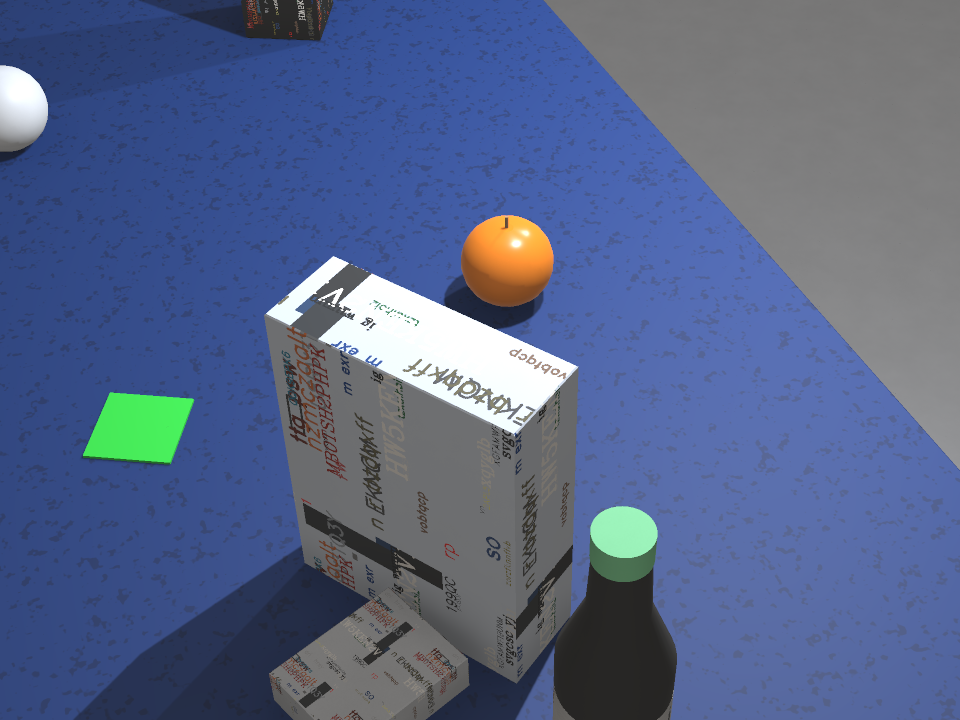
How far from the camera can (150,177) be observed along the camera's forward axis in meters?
1.25

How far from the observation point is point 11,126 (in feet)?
4.07

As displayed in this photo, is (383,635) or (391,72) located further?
(391,72)

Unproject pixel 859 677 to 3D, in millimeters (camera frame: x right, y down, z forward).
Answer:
(224, 187, 880)

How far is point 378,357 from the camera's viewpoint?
77.7 cm

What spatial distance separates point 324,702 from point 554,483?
18.4 cm

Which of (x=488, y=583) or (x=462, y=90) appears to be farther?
(x=462, y=90)

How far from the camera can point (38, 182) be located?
1252 millimetres

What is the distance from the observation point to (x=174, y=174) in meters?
1.26

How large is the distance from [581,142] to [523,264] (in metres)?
0.23

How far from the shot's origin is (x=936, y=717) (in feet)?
2.82

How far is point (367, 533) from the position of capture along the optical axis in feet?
2.89

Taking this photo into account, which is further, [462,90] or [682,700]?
[462,90]

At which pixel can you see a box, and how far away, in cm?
[372,668], 85.8 cm

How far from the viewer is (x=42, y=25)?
56.51 inches

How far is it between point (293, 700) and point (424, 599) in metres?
0.10

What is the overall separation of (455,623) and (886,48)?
2.16m

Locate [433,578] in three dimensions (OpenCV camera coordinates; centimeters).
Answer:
(-2.7, 12.7, 86.6)
